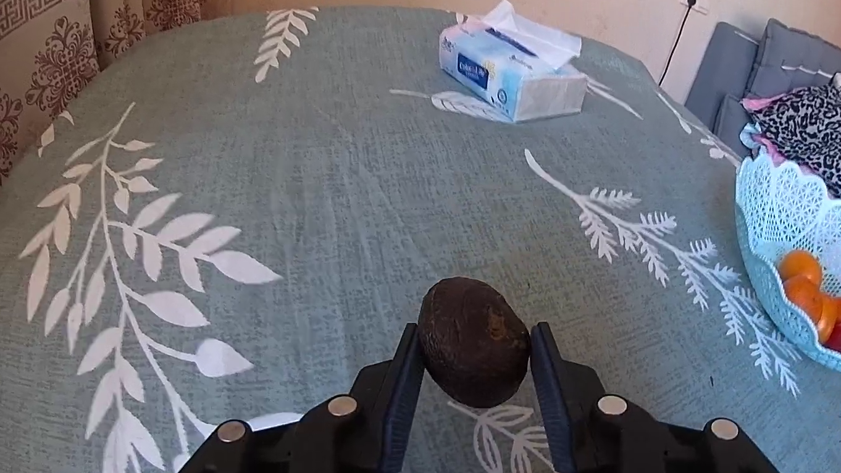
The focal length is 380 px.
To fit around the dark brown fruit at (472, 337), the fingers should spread 4.2 cm.
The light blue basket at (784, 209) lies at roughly 27.8 cm from the camera.
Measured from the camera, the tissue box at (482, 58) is 30.9 cm away.
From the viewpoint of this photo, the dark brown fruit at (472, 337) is 10.6 cm away.
